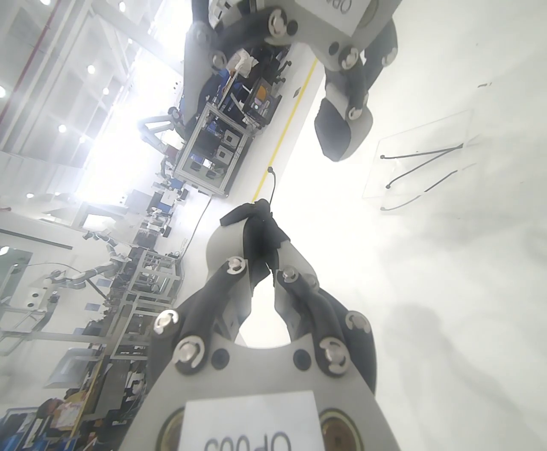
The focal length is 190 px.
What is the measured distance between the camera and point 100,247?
13.821ft

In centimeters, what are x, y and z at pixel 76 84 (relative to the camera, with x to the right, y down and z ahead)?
(-463.0, -346.4, 471.7)

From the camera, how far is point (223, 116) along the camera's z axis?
10.200ft

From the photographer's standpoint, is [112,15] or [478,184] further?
[112,15]

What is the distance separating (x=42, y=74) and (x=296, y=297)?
710.1 centimetres

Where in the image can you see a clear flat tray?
(426,128)

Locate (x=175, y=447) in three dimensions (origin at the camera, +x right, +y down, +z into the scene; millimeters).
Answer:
(-21, 54, 46)

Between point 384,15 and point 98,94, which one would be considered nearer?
point 384,15

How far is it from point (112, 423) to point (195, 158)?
12.628 feet

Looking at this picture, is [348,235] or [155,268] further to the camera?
[155,268]

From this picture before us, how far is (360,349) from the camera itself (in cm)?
6.5

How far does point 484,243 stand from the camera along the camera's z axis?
176mm

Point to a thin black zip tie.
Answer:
(270, 170)

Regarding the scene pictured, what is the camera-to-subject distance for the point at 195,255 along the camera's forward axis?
3.59 m

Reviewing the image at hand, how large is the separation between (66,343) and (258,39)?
5.28 meters

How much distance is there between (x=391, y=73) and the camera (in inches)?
14.11

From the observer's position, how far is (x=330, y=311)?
73 millimetres

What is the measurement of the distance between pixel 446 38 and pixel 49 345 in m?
5.69

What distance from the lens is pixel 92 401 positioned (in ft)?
8.60
